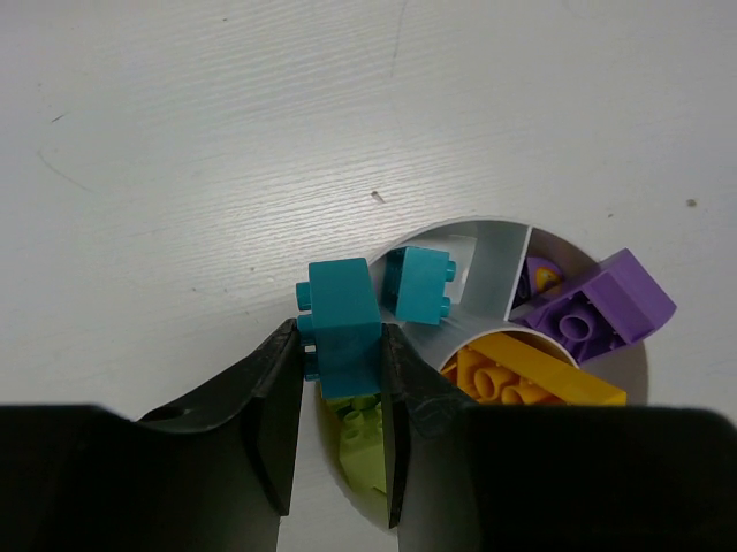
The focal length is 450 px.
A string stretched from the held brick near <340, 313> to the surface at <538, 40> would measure 24.6 cm.
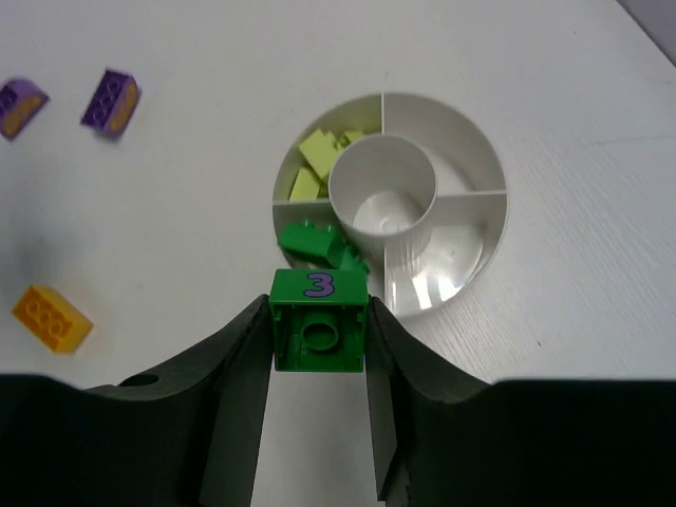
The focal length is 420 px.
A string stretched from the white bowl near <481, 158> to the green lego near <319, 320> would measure 18.2 cm.
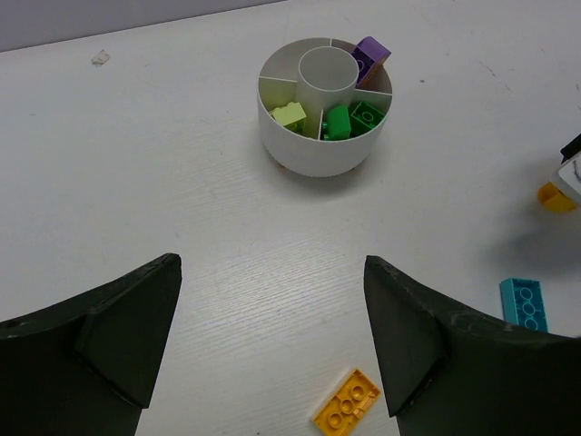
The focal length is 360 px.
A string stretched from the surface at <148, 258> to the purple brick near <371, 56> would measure 33.1 cm.
